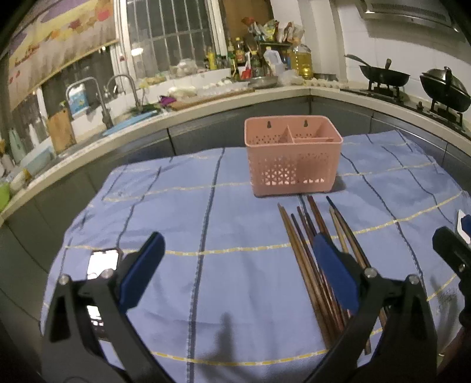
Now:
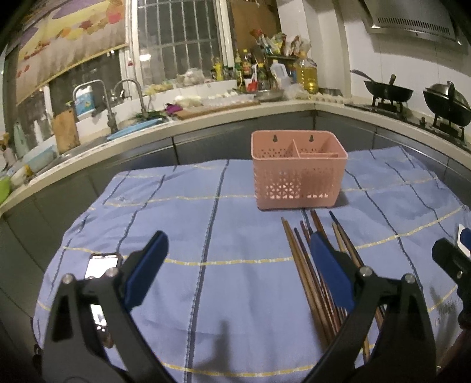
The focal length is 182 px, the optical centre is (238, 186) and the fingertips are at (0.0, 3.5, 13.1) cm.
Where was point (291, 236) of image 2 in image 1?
[288, 222]
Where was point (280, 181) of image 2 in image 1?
[276, 168]
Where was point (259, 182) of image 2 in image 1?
[254, 169]
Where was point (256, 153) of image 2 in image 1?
[250, 140]
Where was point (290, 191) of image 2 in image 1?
[286, 177]
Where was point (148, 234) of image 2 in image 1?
[146, 227]
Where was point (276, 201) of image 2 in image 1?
[272, 187]
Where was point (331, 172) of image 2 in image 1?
[326, 157]
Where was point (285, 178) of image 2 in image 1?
[280, 164]
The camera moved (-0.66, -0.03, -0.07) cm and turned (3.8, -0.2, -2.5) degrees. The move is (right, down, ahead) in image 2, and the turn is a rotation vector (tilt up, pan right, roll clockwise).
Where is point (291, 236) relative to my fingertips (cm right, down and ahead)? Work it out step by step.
In image 1: (288, 222)
Lens distortion: small
Without the rotation = (288, 222) rotated by (-3.8, 0.2, 2.5) degrees = (288, 237)
Disparity in x = 288 - 291 = -3 px, too small to triangulate
Depth ≈ 26.6 cm
Right of the camera ≈ 8.2 cm
Down from the camera ≈ 7.7 cm
From the fingertips = (right, down, depth) - fingertips = (8.2, 7.7, 26.6) - (0.0, 3.5, 13.1) = (8.2, 4.2, 13.5) cm
Between the fingers? no
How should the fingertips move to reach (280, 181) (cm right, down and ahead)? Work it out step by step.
In image 1: (276, 168)
Lens distortion: small
Without the rotation = (276, 168) rotated by (-3.8, 0.2, 2.5) degrees = (277, 182)
Disparity in x = 277 - 280 = -3 px, too small to triangulate
Depth ≈ 29.0 cm
Right of the camera ≈ 6.9 cm
Down from the camera ≈ -0.7 cm
From the fingertips = (right, down, depth) - fingertips = (6.9, -0.7, 29.0) - (0.0, 3.5, 13.1) = (6.9, -4.2, 15.9) cm
Between the fingers? no
